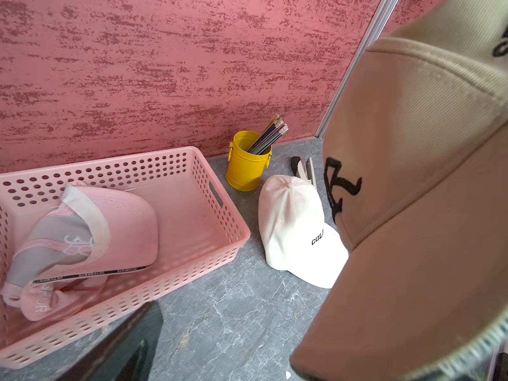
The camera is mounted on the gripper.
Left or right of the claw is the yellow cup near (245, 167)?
Left.
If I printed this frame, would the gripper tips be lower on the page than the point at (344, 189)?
Yes.
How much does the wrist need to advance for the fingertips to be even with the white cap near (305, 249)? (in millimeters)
Roughly 277 mm.
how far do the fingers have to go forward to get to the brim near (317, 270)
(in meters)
Roughly 0.270 m.
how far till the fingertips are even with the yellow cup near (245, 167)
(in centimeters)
Roughly 41.6 cm.
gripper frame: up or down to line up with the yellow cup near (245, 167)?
Down.
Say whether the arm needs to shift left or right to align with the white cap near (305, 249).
Right.
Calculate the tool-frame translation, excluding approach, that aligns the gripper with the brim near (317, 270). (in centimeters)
Right by 12.0 cm, down by 26.2 cm.
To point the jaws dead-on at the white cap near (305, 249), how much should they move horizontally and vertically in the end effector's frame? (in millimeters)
Right by 90 mm, down by 213 mm.
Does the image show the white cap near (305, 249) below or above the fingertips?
Above.
